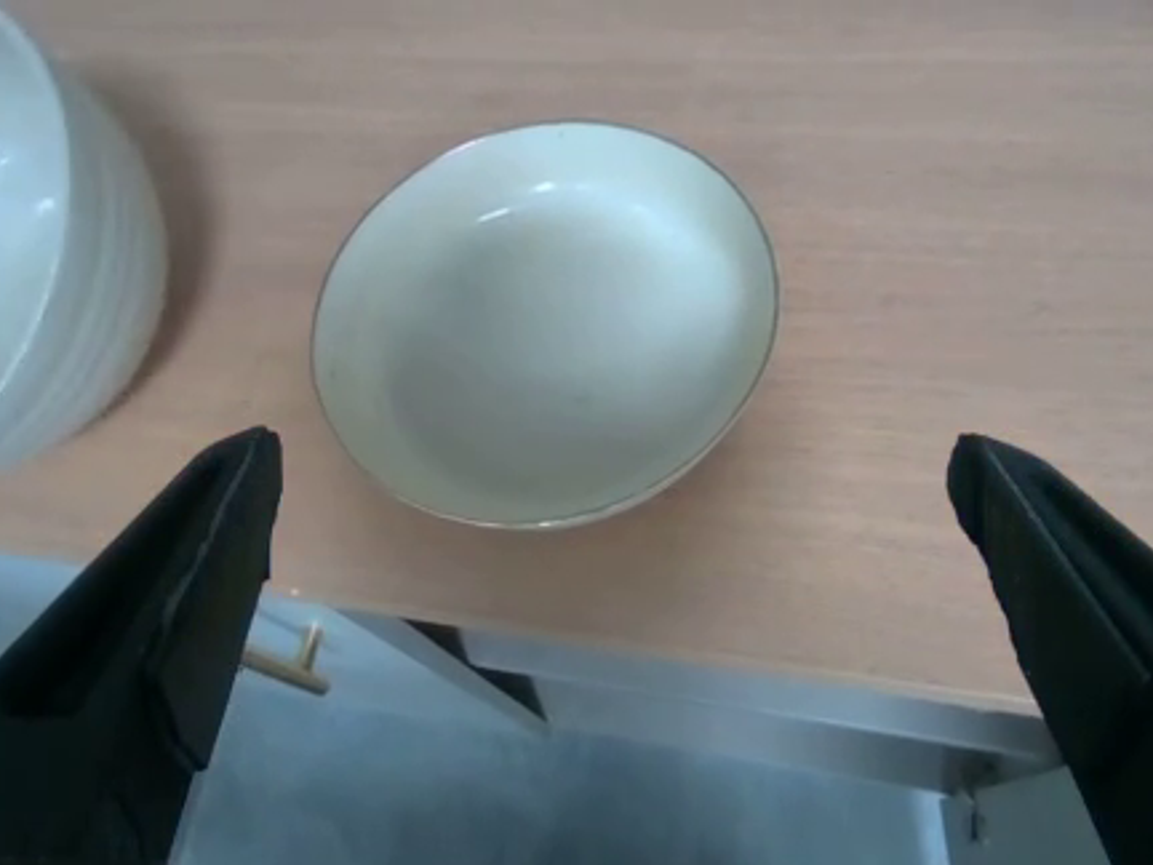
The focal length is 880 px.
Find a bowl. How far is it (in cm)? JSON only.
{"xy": [551, 297], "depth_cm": 29.4}
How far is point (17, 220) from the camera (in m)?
0.33
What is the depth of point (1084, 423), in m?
0.24
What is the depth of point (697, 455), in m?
0.24
